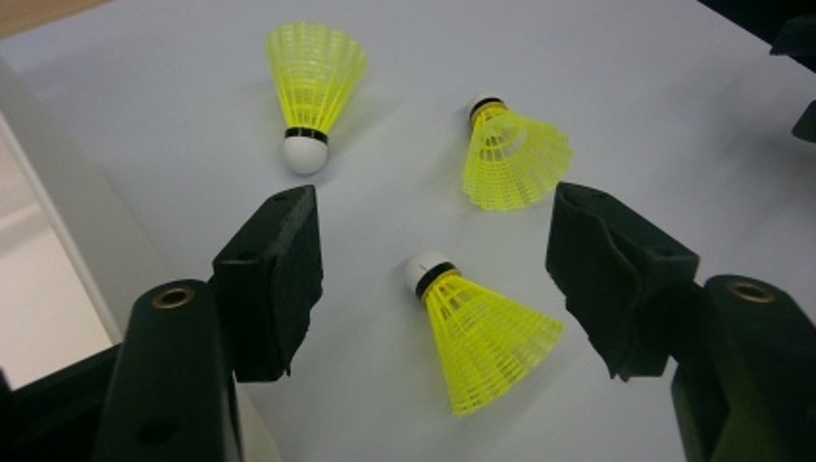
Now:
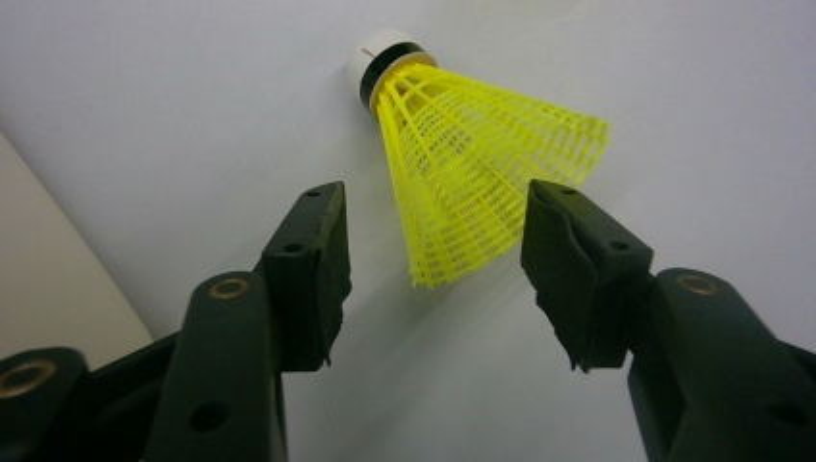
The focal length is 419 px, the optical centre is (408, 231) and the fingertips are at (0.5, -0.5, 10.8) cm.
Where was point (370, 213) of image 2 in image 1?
[417, 365]
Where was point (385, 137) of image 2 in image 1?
[433, 320]
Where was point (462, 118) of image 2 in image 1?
[486, 319]
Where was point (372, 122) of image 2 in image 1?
[417, 303]
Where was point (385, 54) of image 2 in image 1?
[434, 270]
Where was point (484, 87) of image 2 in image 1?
[498, 297]
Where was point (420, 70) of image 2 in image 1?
[454, 280]
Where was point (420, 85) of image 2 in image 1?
[456, 292]
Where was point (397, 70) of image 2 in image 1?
[441, 279]
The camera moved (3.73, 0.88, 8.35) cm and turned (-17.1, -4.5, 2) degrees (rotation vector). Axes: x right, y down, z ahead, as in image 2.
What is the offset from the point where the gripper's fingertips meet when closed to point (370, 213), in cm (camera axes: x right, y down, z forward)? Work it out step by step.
Same point in image 1: (417, 365)
Lens distortion: small
With the camera's turn undone = (417, 365) rotated by (17.1, 4.5, -2) degrees = (451, 235)
Disparity in x = 451 − 370 = 81 px
Pixels from centre = 451 − 408 = 43 px
Depth = (focal length × move right − pixels from centre × move ahead) / disparity = (419 × 3.73 − 43 × 8.35) / 81 = (1562.87 − 359.05) / 81 = 1203.82 / 81 = 14.9 cm
Right of the camera = (x − centre x) × depth / focal length = (370 − 408) × 14.9 / 419 = -1.4 cm
Down from the camera = (y − centre y) × depth / focal length = (213 − 231) × 14.9 / 419 = -0.6 cm
From the fingertips = (right, down, depth) − fingertips = (-1.4, -0.6, 14.9) − (0.5, -0.5, 10.8) = (-1.9, -0.1, 4.1) cm
Between the fingers? no
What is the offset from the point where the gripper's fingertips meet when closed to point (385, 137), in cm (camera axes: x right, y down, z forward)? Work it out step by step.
Same point in image 1: (433, 320)
Lens distortion: small
With the camera's turn undone = (433, 320) rotated by (17.1, 4.5, -2) degrees = (467, 192)
Disparity in x = 467 − 385 = 82 px
Pixels from centre = 467 − 408 = 59 px
Depth = (focal length × move right − pixels from centre × move ahead) / disparity = (419 × 3.73 − 59 × 8.35) / 82 = (1562.87 − 492.65) / 82 = 1070.22 / 82 = 13.1 cm
Right of the camera = (x − centre x) × depth / focal length = (385 − 408) × 13.1 / 419 = -0.7 cm
Down from the camera = (y − centre y) × depth / focal length = (137 − 231) × 13.1 / 419 = -2.9 cm
From the fingertips = (right, down, depth) − fingertips = (-0.7, -2.9, 13.1) − (0.5, -0.5, 10.8) = (-1.2, -2.4, 2.3) cm
Between the fingers? no
